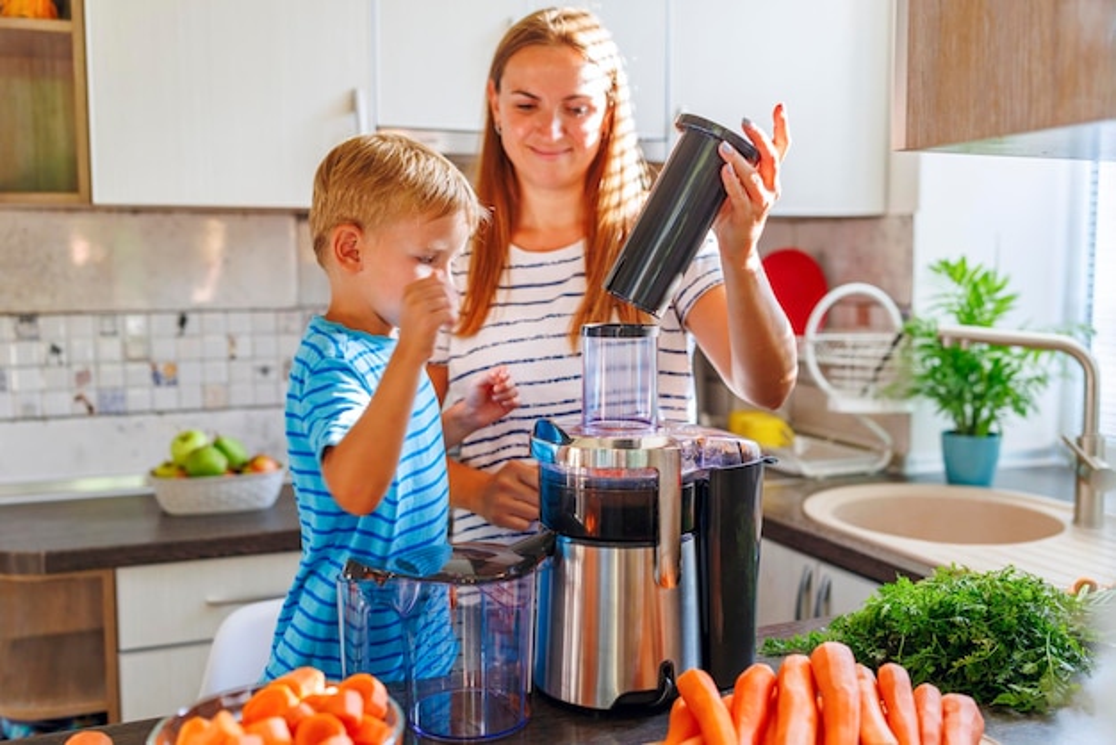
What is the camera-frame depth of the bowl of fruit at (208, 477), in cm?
210.9
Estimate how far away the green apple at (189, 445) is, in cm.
214.3
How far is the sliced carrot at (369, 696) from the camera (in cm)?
76.6
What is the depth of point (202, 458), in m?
2.096
